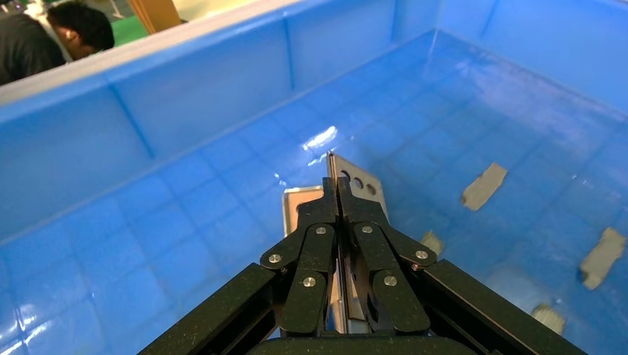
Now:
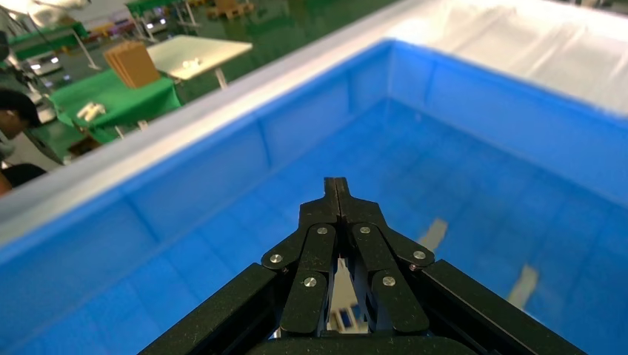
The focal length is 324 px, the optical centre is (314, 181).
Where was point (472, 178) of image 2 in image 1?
[538, 124]
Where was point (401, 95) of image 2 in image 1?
[454, 26]
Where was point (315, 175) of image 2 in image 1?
[346, 107]
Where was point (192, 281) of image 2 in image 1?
[187, 206]
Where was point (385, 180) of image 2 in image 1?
[429, 117]
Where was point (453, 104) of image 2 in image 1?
[522, 36]
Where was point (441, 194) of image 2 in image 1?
[498, 137]
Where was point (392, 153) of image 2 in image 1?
[439, 89]
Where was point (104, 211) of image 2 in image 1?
[83, 101]
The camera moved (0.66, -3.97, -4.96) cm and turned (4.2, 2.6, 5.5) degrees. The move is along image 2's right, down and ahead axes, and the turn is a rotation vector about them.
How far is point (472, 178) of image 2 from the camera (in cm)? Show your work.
In image 1: (538, 124)
Lens distortion: small
Corrected for the turn = (538, 124) rotated by (-4.2, -2.6, -5.5) degrees = (509, 130)
Parallax in y = 130 - 178 = -48 px
Pixels from centre = 130 - 181 = -51 px
Depth = (focal length × move down - pixels from centre × move ahead) / parallax = (324 × (-3.97) - (-51) × (-4.96)) / (-48) = (-1286.28 - 252.96) / (-48) = -1539.24 / (-48) = 32.1 cm
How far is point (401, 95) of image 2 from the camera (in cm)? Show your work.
In image 1: (454, 26)
Lens distortion: small
Corrected for the turn = (454, 26) rotated by (-4.2, -2.6, -5.5) degrees = (419, 45)
Parallax in y = 45 - 95 = -50 px
Pixels from centre = 45 - 181 = -136 px
Depth = (focal length × move down - pixels from centre × move ahead) / parallax = (324 × (-3.97) - (-136) × (-4.96)) / (-50) = (-1286.28 - 674.56) / (-50) = -1960.84 / (-50) = 39.2 cm
